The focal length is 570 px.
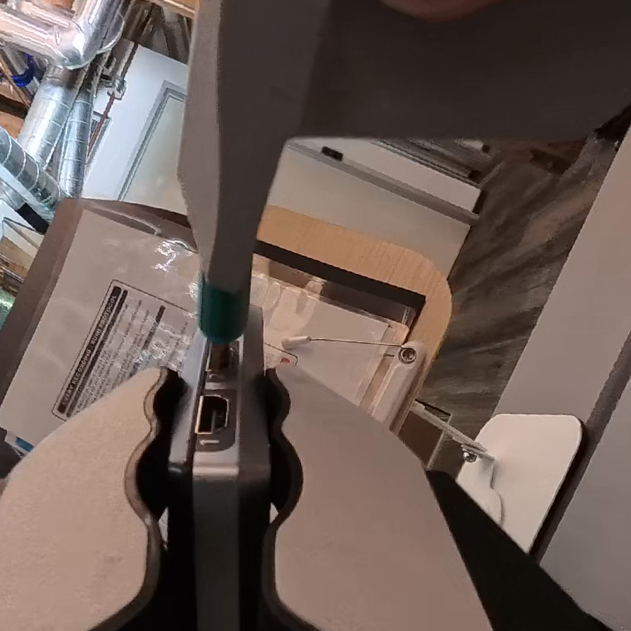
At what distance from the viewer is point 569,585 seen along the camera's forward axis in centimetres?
35.3

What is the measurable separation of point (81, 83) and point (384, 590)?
13.188 ft

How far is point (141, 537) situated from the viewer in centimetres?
7.5

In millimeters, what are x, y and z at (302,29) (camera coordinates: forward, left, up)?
(77, 2, 34)

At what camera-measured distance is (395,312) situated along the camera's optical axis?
427 millimetres

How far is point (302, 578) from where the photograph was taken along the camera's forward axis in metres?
0.072

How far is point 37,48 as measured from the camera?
3.070 metres

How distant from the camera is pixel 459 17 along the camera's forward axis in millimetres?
84

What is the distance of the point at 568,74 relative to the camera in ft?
0.286

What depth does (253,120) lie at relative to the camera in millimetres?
83

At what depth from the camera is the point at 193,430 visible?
97 mm

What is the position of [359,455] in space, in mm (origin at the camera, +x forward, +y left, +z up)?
(100, -7, -25)

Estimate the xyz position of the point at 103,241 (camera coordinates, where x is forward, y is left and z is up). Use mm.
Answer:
(488, 185, 62)

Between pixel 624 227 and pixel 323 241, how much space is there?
0.863 feet
